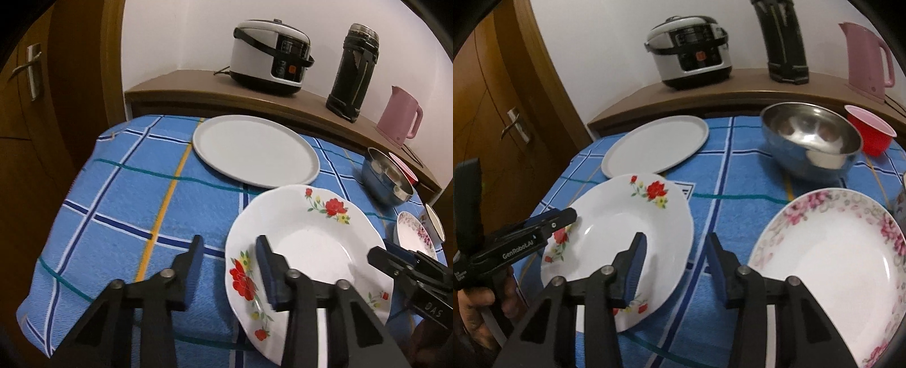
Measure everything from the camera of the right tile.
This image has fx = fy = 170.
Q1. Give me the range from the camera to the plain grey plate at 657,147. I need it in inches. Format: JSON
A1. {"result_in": 11.5}

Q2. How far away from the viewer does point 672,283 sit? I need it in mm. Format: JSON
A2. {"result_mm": 100}

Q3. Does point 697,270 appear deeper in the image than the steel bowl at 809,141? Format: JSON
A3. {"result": false}

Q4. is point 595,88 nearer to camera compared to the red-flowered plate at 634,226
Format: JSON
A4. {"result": false}

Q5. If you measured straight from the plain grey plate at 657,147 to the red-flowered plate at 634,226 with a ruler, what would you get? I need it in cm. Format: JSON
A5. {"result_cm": 16.2}

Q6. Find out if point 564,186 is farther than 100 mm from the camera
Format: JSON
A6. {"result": true}

